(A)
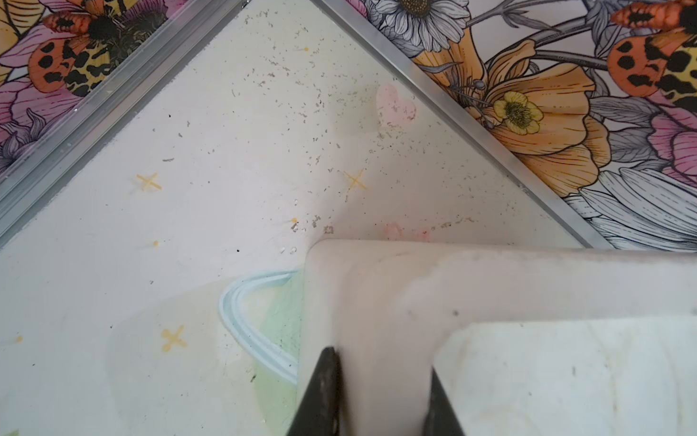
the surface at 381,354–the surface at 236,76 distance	334 mm
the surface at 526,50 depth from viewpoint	260 mm
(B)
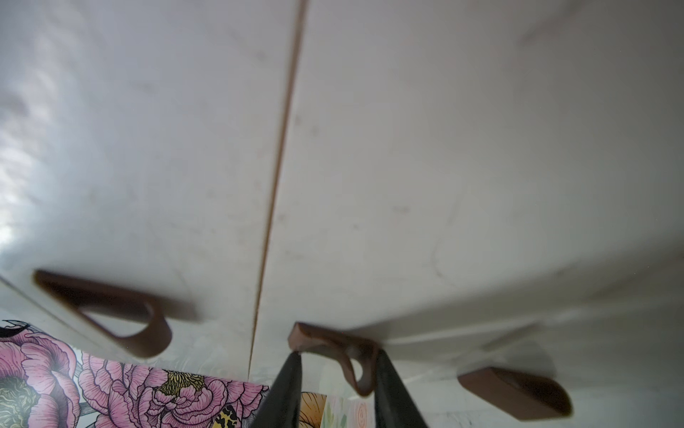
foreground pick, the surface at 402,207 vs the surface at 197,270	The surface at 402,207
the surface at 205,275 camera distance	67 mm
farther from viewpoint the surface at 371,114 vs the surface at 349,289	The surface at 349,289
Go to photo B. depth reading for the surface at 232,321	94 mm
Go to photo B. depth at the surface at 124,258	64 mm
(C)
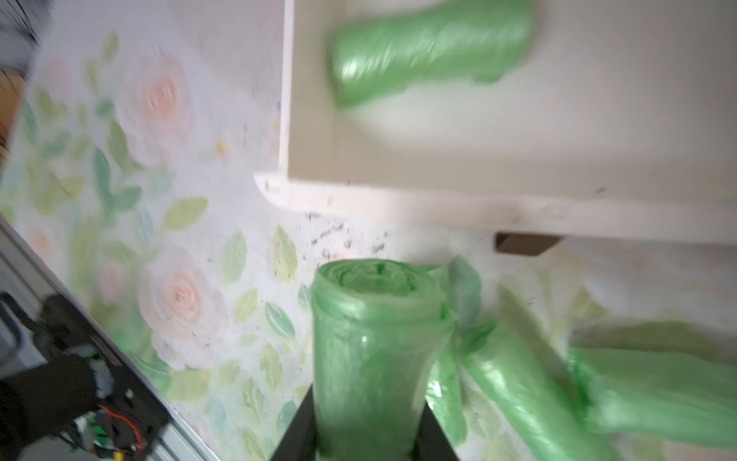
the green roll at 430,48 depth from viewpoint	138 mm
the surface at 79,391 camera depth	230 mm
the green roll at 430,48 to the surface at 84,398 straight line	383 mm
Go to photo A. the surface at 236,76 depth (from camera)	335 mm
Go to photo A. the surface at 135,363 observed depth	304 mm
